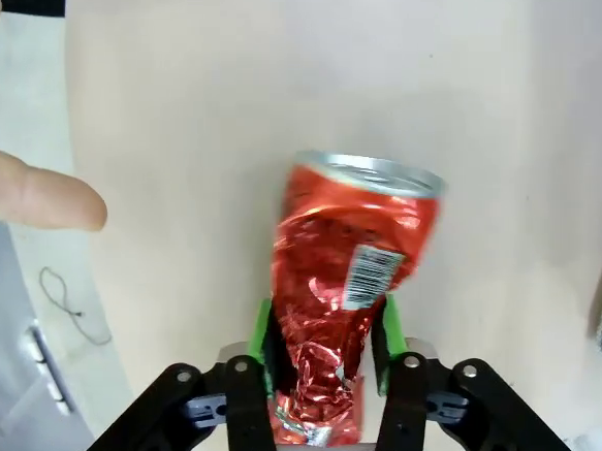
Query: how much further back is the spot at x=40, y=323 compared to the spot at x=197, y=261
Give it in mm.
Result: 1128 mm
Query: the depth at the spot at x=223, y=186 in mm?
Result: 150 mm
Query: Could you estimate how far the spot at x=278, y=83 is from the camera in mm?
Result: 136 mm
Query: Need depth of the spot at x=527, y=238 from the camera. Give it in mm.
Result: 149 mm
Query: Judge whether the spot at x=421, y=149 lies more than 60 mm away from the camera. Answer yes or no.
Result: Yes
Query: distance camera the spot at x=580, y=210
Give it in mm.
Result: 143 mm
